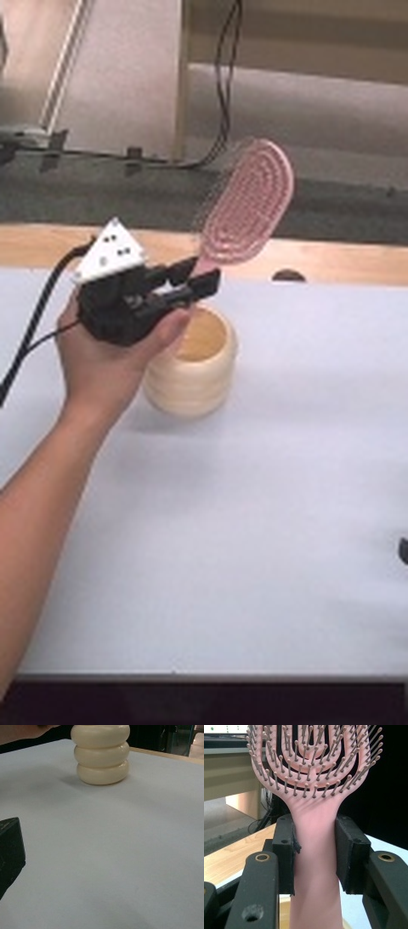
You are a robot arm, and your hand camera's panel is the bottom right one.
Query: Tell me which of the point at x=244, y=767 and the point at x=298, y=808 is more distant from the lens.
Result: the point at x=244, y=767
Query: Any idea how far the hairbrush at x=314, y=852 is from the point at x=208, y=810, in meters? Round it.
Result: roughly 2.2 m
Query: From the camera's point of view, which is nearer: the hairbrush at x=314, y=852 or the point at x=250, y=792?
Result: the hairbrush at x=314, y=852
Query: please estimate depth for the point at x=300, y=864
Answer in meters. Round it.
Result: roughly 0.1 m
